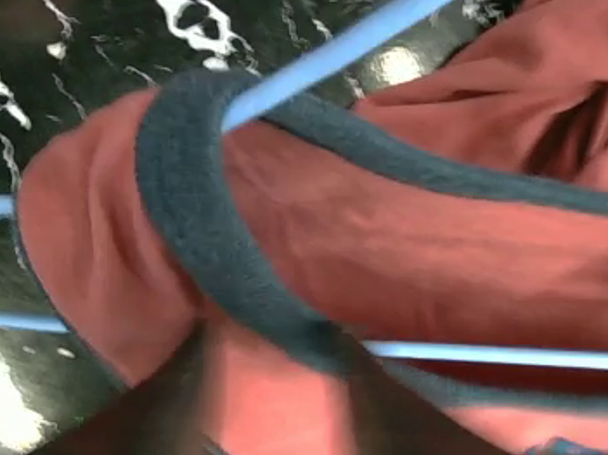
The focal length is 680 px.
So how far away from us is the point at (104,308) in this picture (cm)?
13.9
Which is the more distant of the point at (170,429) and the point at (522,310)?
point at (522,310)
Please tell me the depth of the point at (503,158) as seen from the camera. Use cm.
33.3
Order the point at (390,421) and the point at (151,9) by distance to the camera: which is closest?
point at (390,421)
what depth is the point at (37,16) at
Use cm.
29.3
